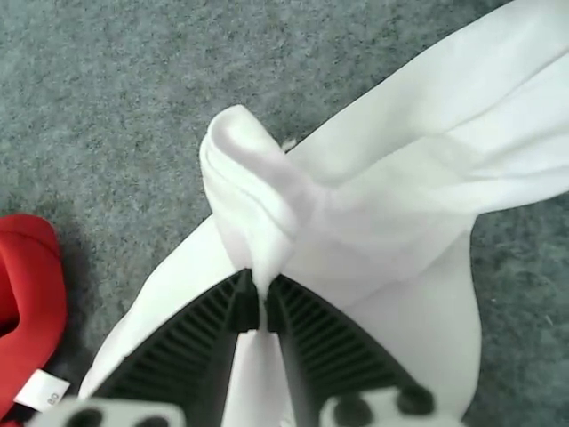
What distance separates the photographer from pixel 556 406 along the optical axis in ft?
0.486

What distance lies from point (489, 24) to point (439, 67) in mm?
28

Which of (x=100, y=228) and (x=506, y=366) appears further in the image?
(x=100, y=228)

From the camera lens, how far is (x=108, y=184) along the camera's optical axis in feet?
0.714

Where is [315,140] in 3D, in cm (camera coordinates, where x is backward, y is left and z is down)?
(-18.1, -1.5, -3.3)

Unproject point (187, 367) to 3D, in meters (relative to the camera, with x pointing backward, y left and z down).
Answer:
(-0.090, 0.021, 0.034)

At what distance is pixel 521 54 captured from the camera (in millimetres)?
170

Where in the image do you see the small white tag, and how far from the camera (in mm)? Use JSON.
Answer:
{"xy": [40, 388], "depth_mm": 167}

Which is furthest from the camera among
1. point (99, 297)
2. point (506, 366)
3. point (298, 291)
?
point (99, 297)

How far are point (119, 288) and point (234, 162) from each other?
0.098m

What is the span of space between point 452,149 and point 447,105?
0.072ft

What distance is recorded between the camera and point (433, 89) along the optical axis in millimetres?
175

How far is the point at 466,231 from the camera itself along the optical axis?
160mm

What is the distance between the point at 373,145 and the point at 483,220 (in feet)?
0.177

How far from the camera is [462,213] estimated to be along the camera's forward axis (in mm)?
159

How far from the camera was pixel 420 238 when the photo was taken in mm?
159

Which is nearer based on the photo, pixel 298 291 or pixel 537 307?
pixel 298 291

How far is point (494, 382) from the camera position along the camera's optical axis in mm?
154
